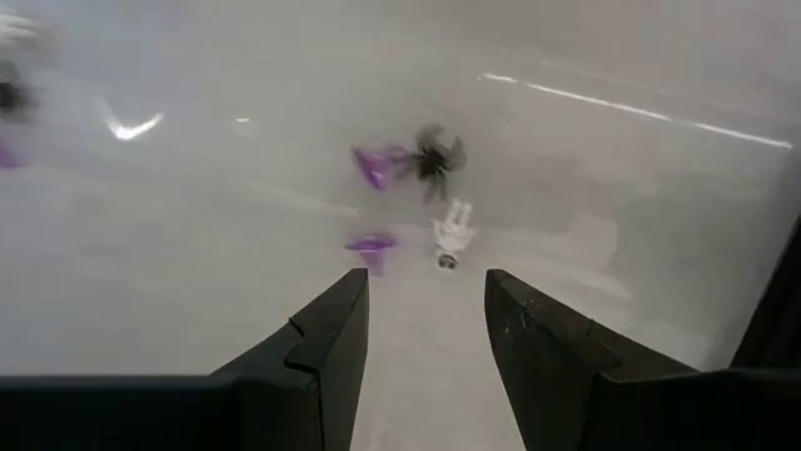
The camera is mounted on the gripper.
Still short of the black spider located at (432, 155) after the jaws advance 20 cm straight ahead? no
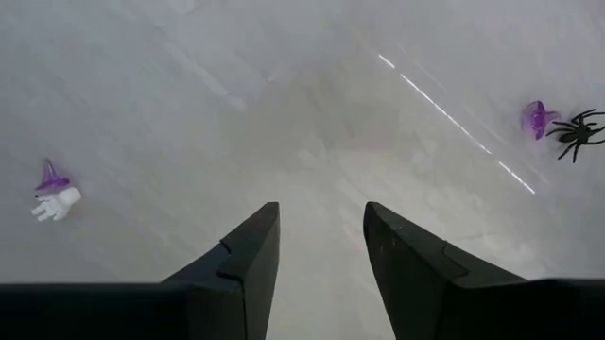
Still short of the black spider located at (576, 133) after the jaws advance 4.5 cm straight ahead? yes
